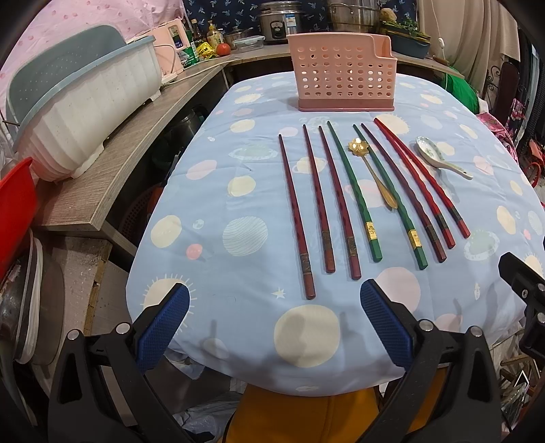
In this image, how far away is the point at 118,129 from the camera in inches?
13.91

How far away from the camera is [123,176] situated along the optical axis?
0.227m

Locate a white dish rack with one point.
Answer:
(84, 112)

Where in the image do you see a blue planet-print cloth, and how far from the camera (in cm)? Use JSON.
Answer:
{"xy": [211, 191], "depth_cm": 25.7}

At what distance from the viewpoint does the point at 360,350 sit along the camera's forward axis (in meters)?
0.129

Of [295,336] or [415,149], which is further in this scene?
[415,149]

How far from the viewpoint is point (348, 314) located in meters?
0.148

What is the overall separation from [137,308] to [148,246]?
0.257 feet

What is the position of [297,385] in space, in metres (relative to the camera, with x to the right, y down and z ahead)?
(0.020, 0.131, 0.128)

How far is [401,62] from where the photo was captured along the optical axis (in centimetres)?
59.2

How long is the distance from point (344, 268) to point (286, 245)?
0.058 meters

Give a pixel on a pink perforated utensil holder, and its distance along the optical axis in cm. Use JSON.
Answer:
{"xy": [344, 81], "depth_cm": 27.9}

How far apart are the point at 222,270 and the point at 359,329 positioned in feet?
0.435

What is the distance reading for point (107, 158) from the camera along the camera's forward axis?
265mm

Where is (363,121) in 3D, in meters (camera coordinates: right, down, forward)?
(0.149, -0.164, 0.295)

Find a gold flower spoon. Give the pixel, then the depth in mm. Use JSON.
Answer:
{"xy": [373, 171], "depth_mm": 229}

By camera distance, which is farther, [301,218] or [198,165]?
[198,165]

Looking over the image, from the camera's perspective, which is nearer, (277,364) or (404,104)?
(277,364)

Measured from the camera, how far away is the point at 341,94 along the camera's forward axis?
0.988 ft

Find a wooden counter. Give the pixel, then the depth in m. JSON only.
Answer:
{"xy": [112, 163], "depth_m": 0.247}

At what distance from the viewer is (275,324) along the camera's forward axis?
15.4 centimetres

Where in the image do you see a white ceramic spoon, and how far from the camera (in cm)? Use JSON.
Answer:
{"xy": [439, 156], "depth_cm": 21.8}

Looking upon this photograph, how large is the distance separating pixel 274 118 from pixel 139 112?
0.340 metres
